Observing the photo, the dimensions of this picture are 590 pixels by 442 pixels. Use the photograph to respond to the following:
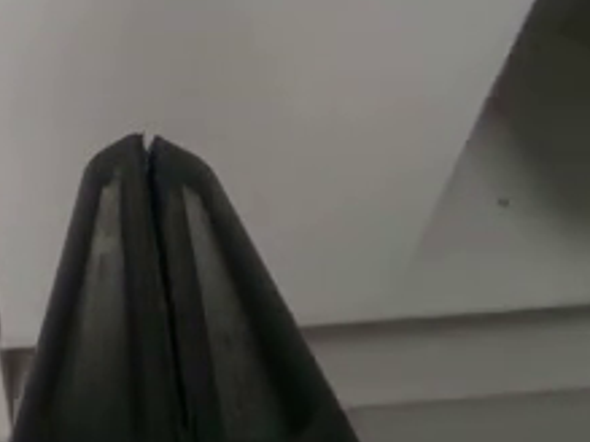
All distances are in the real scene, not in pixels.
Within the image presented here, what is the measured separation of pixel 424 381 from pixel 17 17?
0.449m

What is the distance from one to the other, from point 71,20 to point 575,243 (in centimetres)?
39.9

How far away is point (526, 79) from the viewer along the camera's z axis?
681 millimetres

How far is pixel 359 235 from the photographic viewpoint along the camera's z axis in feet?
1.541

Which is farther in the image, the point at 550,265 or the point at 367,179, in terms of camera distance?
the point at 550,265

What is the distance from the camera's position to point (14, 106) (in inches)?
12.95

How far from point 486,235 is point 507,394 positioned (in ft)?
0.507

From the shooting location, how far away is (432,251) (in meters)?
0.579

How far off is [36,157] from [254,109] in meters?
0.093

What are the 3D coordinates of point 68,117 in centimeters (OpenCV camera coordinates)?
(-9.0, -4.2, 34.2)

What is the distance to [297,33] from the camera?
0.346 metres

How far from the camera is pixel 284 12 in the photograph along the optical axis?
0.336 m

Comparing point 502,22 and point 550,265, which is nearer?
point 502,22

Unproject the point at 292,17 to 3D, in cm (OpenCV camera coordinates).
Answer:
(-0.2, -7.7, 33.9)

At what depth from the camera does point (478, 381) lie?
67.8cm

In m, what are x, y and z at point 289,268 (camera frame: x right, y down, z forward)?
(-0.005, 0.024, 0.475)

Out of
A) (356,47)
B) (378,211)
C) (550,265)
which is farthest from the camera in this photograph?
(550,265)

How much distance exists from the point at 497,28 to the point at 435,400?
35.5cm

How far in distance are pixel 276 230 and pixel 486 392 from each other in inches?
11.74

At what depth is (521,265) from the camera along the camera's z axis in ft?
1.936

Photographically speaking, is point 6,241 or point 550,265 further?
point 550,265

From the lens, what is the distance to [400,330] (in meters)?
0.662

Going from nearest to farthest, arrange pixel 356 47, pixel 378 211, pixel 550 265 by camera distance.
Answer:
pixel 356 47 → pixel 378 211 → pixel 550 265
